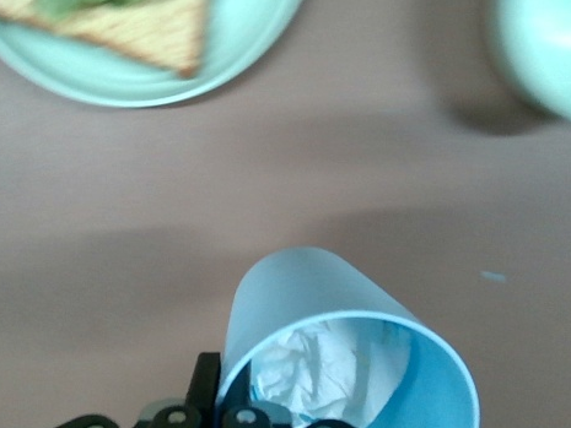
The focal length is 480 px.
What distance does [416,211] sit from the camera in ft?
1.036

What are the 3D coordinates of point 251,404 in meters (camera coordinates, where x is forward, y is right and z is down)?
(0.132, -0.010, 0.053)

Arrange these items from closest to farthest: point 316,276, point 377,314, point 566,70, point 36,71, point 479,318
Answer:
point 377,314 < point 316,276 < point 36,71 < point 566,70 < point 479,318

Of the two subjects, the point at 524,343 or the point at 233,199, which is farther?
the point at 524,343

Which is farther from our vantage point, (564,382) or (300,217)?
(564,382)

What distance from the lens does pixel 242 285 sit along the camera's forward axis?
0.199 meters

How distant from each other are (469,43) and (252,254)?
188 millimetres

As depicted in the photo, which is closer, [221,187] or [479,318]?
[221,187]

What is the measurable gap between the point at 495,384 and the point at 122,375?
0.863 ft

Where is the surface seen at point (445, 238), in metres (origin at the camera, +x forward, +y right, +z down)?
(0.321, 0.105, 0.016)

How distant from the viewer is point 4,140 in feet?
0.918

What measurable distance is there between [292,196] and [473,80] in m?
0.133

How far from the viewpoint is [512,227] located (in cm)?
32.5

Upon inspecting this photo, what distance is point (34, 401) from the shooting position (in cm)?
31.4

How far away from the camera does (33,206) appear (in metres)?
0.289

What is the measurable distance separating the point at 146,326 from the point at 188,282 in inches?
1.66

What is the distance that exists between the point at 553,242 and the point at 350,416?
219 mm

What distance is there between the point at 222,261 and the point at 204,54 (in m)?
0.129

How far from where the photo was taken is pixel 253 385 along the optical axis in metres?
0.193

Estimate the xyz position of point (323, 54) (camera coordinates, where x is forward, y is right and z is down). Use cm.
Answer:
(29.1, 2.3, -9.6)

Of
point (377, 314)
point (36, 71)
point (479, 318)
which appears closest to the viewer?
point (377, 314)

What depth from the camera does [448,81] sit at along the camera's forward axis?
302 mm

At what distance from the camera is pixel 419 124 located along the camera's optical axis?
305 mm
